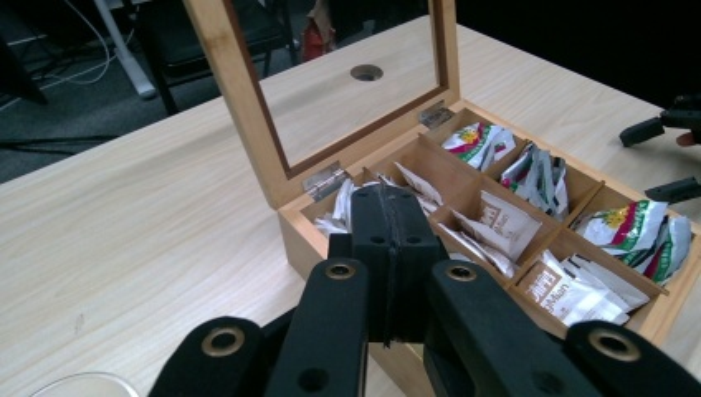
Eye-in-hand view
Which has the larger distance to the camera, the point at (128,189) or the point at (210,265)? Use a full sentence. -> From the camera's viewpoint, the farther of the point at (128,189) and the point at (210,265) is the point at (128,189).
Which of the point at (599,151) or the point at (95,318) is the shorter distance from the camera? Use a full sentence. -> Looking at the point at (599,151) and the point at (95,318), what sits nearer the lens is the point at (95,318).
What is the depth value of the point at (467,146)? No need to be exact. Use a full sentence. -> The point at (467,146) has a depth from the camera of 34 centimeters.
If you stretched a string from the point at (210,265) straight to the point at (505,177), how long would it be? No need to be exact. Use a full sentence. -> In the real scene, the point at (210,265) and the point at (505,177) are separated by 27 centimeters, point to point.
is the camera less than 14 centimeters away from the point at (505,177) -> No
